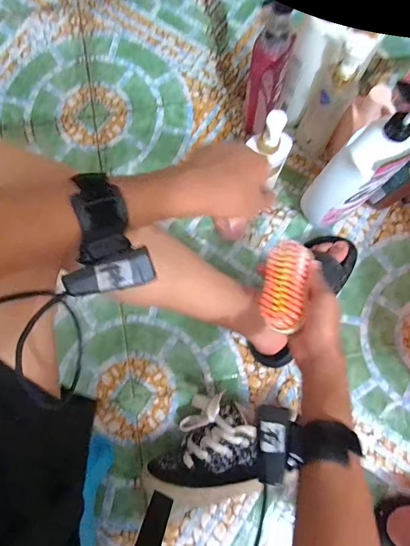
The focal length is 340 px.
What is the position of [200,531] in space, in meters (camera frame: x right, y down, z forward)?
(-0.008, 0.443, 0.591)

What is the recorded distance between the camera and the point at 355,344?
2.161ft

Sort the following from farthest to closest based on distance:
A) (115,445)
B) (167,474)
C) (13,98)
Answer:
(13,98), (115,445), (167,474)

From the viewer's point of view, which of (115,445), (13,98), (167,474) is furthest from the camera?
(13,98)

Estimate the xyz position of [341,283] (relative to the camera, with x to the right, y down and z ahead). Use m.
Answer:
(0.239, 0.019, 0.603)

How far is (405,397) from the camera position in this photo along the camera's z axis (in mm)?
638

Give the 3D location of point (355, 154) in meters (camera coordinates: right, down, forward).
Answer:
(0.212, -0.167, 0.486)

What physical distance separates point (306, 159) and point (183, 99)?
300 millimetres

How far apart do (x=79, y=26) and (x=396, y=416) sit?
105.5 cm

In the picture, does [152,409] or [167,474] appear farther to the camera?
[152,409]

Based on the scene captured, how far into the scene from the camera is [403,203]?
27.74 inches

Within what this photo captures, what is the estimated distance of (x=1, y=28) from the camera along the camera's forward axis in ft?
2.57

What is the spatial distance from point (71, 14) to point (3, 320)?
0.81m

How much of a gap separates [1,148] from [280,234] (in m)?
0.51

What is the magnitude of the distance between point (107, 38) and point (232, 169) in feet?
2.33

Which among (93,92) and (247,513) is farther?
(93,92)

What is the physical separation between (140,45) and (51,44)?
0.660 ft

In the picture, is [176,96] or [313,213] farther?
[176,96]

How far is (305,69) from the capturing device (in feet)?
1.99

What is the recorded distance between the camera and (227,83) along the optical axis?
2.511 feet

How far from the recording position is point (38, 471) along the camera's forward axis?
410 millimetres

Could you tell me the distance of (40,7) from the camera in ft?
2.62

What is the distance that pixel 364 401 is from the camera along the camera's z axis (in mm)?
636
